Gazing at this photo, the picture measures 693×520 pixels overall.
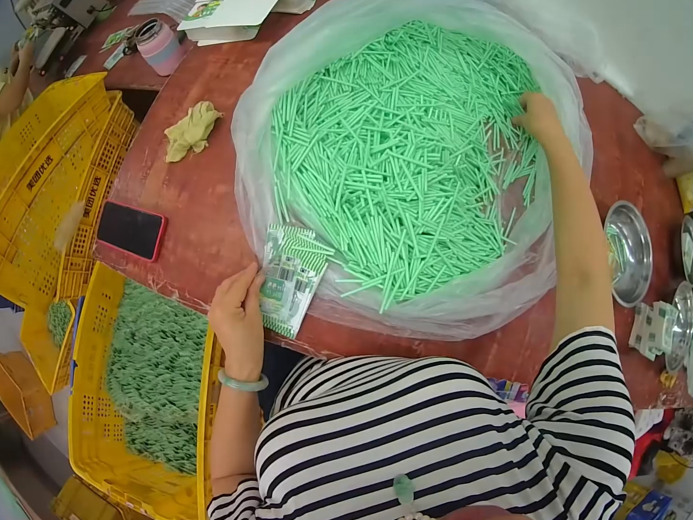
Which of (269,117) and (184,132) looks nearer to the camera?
(269,117)

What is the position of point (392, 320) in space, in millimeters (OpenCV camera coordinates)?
(62, 82, 390)

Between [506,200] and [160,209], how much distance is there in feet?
1.857

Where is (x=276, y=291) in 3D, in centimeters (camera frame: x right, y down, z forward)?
(-9.5, 4.3, 39.1)

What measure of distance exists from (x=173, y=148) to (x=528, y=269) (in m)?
0.597

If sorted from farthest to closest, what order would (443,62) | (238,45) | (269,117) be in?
(238,45) → (443,62) → (269,117)

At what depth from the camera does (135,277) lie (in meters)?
0.399

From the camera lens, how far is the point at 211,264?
407mm

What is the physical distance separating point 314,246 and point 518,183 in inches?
13.93

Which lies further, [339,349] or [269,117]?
[339,349]

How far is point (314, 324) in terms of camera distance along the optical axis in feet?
1.342

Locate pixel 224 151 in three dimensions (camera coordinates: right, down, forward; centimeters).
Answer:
(-19.6, -17.3, 41.9)

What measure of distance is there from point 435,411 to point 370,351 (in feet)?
0.575

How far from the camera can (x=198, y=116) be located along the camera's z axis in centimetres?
39.3

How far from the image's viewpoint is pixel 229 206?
41.1 cm

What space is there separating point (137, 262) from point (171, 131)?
0.228 m

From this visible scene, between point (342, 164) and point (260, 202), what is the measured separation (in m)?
0.122

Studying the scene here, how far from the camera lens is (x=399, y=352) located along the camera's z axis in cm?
39.8

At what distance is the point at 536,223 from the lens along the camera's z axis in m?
0.396

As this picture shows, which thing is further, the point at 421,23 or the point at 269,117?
the point at 421,23

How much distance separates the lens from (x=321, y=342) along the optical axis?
1.320 feet

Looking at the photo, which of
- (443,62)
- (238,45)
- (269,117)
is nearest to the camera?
(269,117)

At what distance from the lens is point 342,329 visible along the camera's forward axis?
0.408 m
